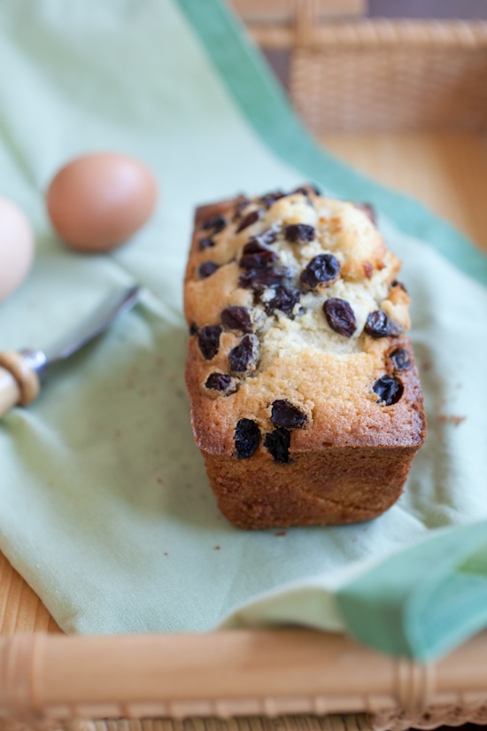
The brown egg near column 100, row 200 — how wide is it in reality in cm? 5
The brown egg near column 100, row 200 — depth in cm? 52
